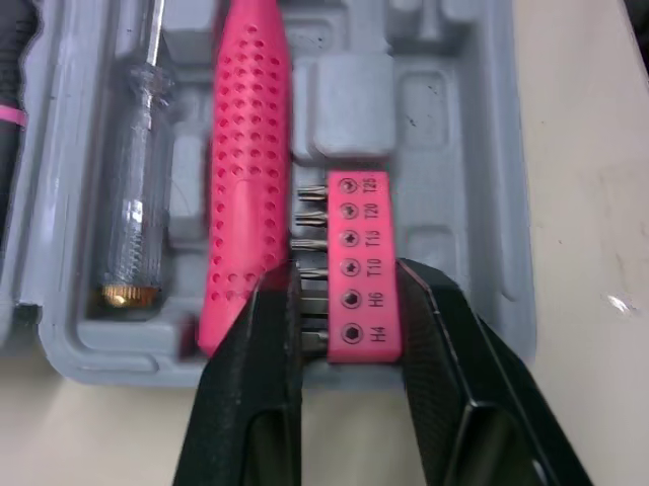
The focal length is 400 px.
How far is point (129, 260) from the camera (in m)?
0.10
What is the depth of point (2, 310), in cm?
9.3
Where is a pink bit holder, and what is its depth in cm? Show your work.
Location: (361, 218)
Opposite edges: (365, 171), (365, 362)
Span in pixels = 362 - 171 = 191 px
Real span ≈ 4.7 cm
Distance from the camera = focal length × real span / span in pixels = 400 × 4.7 / 191 = 9.8 cm
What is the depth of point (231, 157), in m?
0.10
